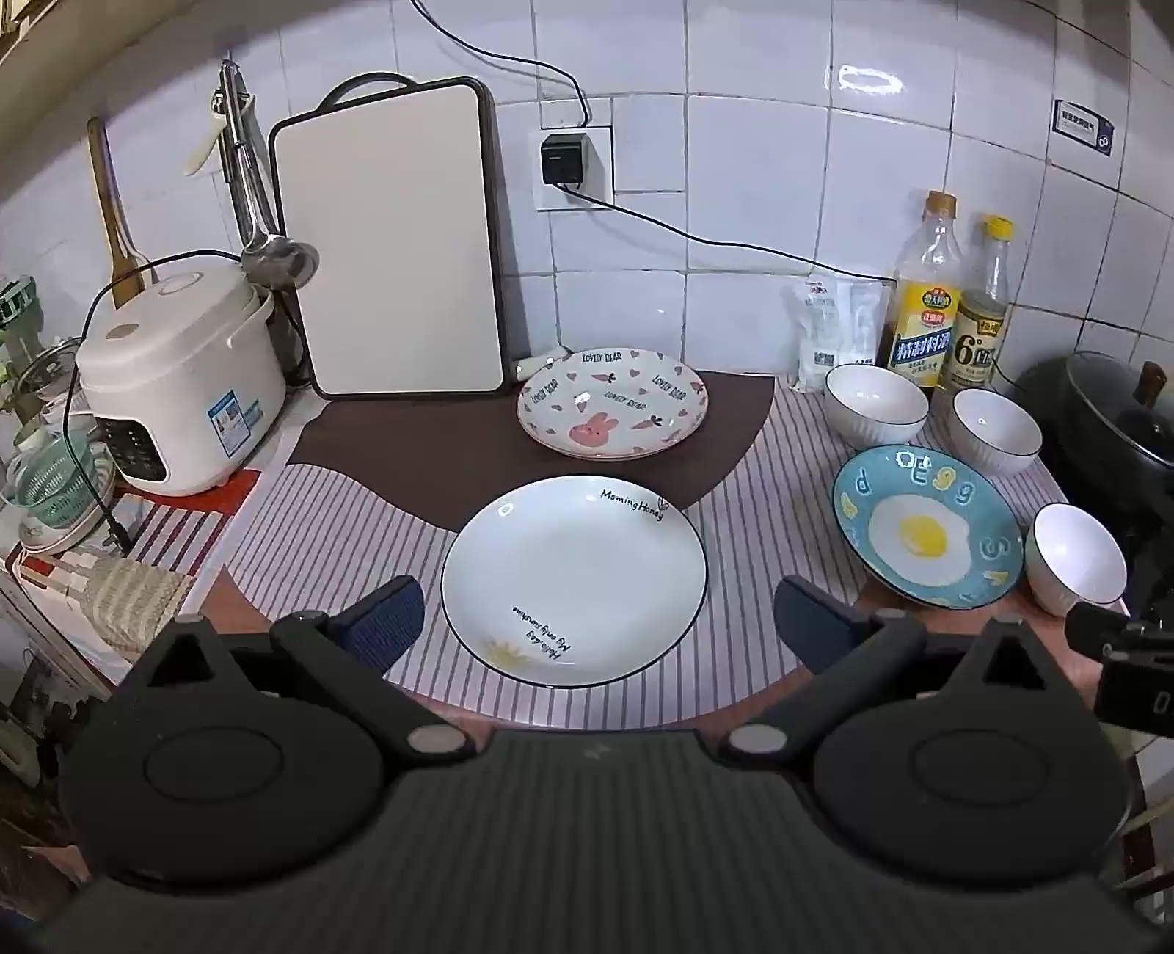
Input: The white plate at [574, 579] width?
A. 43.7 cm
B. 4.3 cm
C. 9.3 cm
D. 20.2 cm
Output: D
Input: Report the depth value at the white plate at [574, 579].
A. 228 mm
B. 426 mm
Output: B
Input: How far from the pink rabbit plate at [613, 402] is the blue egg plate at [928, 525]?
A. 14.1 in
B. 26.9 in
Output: A
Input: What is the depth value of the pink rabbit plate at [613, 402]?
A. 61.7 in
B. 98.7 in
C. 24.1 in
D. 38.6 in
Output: C
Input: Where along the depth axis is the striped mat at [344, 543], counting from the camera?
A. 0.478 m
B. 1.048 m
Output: A
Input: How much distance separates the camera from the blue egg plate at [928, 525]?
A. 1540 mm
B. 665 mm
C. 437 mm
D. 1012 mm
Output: C
